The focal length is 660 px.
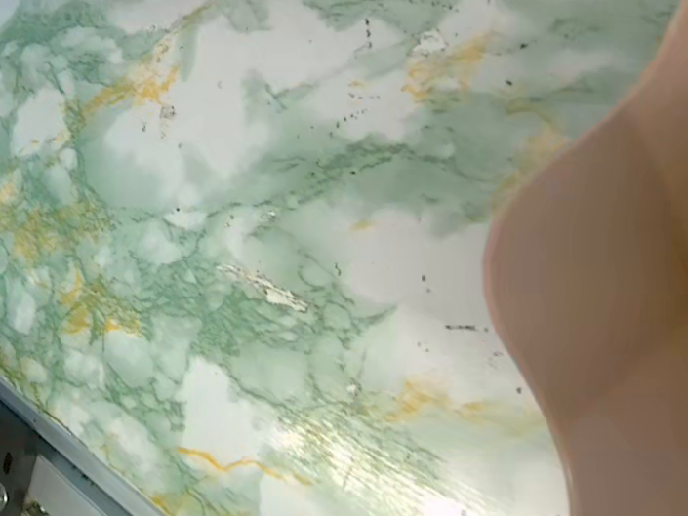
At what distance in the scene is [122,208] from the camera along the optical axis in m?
0.302

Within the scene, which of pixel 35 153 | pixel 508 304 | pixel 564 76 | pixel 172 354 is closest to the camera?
pixel 508 304

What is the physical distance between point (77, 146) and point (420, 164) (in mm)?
180

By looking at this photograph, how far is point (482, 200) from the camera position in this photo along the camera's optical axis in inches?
9.21

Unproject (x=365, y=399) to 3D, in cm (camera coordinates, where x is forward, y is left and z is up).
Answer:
(24.6, -0.5, -4.6)

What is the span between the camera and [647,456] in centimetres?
17.4

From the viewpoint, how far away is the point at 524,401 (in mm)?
226

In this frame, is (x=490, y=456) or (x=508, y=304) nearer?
(x=508, y=304)

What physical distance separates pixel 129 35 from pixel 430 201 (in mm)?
172

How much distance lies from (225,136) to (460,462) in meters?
0.146

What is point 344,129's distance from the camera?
0.255 meters

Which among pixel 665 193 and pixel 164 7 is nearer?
pixel 665 193

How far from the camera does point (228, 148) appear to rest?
0.277 meters

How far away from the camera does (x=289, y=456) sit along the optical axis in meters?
0.258

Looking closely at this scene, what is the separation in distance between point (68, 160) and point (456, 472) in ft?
0.741

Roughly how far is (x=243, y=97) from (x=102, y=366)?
0.453ft

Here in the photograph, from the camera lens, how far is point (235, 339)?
0.271m

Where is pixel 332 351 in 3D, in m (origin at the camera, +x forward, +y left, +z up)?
(0.253, 0.007, -0.032)

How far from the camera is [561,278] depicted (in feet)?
0.548

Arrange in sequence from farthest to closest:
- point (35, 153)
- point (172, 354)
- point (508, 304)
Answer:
point (35, 153)
point (172, 354)
point (508, 304)

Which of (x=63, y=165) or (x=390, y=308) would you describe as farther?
(x=63, y=165)

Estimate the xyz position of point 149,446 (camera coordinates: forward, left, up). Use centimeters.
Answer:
(28.7, 8.6, -7.9)

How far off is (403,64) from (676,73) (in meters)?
0.097
